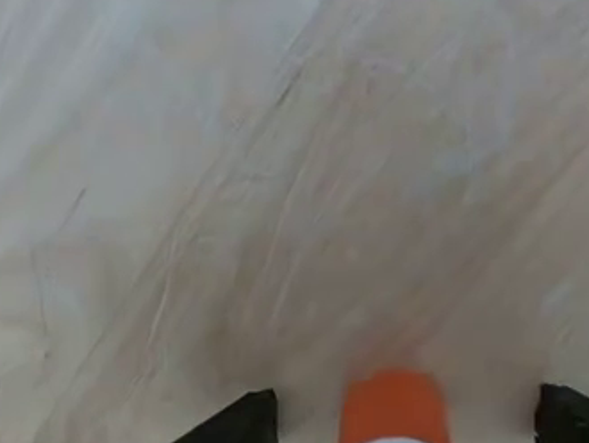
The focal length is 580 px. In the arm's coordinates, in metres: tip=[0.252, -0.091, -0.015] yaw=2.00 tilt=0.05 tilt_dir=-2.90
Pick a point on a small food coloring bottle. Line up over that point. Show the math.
Small food coloring bottle: at (395, 427)
Spot straight below the gripper: (402, 401)
Gap right in the image ≈ -0.003 m
Gap up in the image ≈ 0.006 m (measured parallel to the ground, though from here the point appears below the landing spot)
Image right, in the arm's axes = (cos(yaw), sin(yaw)) = (cos(2.00), sin(2.00)) = (-0.416, 0.909)
Image up, in the arm's axes = (-sin(yaw), cos(yaw)) = (-0.909, -0.416)
Move = gap right · image right + gap up · image up = -0.003 · (-0.416, 0.909) + 0.006 · (-0.909, -0.416) = (-0.004, -0.005) m
Target = tip + move = (0.252, -0.091) + (-0.004, -0.005) = (0.248, -0.096) m
Length of the move = √((-0.004)² + (-0.005)²) = 0.006 m
Already lined up (within 0.02 m)? 0.006 < 0.02, so yes
